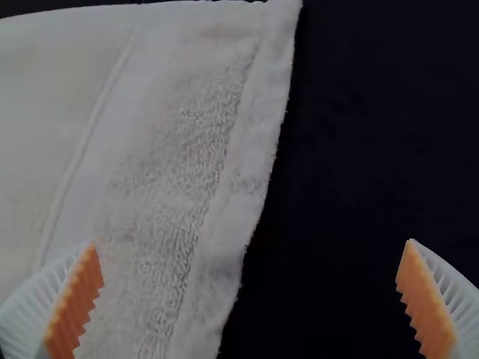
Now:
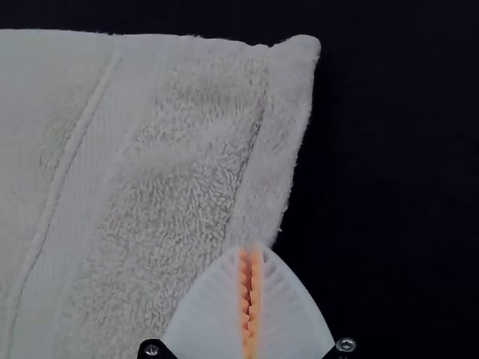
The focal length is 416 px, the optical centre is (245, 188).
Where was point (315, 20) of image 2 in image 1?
out of view
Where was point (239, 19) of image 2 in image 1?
out of view
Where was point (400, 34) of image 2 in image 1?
out of view
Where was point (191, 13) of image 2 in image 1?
out of view
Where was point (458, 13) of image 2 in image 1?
out of view
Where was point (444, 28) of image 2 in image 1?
out of view
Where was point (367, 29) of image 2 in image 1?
out of view
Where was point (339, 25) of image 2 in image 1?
out of view
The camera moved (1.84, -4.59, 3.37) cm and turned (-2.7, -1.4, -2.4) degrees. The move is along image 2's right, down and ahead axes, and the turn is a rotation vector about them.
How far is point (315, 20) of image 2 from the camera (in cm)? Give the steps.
Match in image 1: out of view, so can't triangulate
Estimated depth ~ 17.3 cm
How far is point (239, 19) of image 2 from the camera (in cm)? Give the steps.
Match in image 1: out of view, so can't triangulate
Estimated depth ~ 18.2 cm
